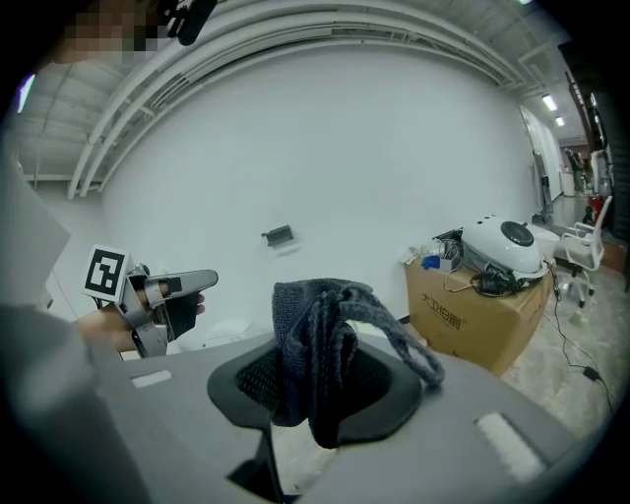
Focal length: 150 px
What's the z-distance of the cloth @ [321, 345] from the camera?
approximately 7.4 centimetres
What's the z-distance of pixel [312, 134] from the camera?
approximately 83.2 centimetres
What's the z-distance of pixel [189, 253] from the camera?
approximately 100.0 centimetres
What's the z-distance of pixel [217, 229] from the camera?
approximately 96.4 centimetres
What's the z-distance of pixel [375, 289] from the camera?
approximately 109.1 centimetres
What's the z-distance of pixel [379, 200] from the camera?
approximately 93.7 centimetres
